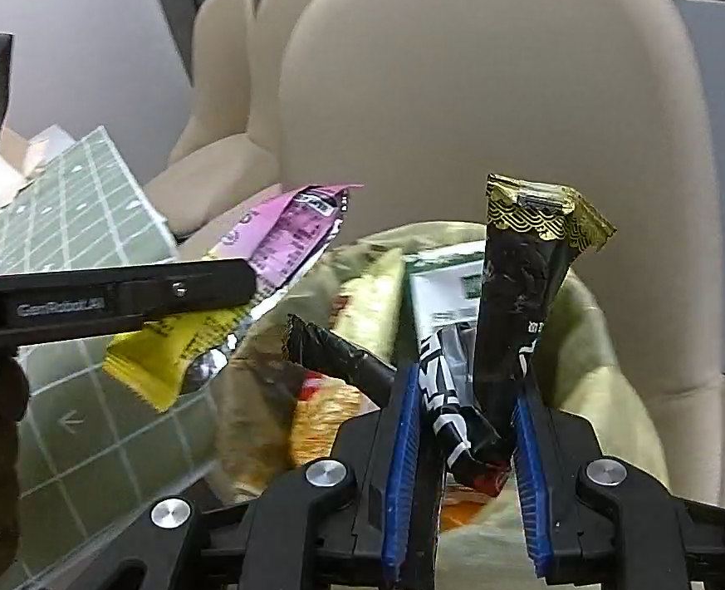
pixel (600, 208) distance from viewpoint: 0.353 m.
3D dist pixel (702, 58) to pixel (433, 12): 0.442 m.
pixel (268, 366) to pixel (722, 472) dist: 0.875 m.
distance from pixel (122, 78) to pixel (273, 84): 1.388 m.
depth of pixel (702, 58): 0.532 m.
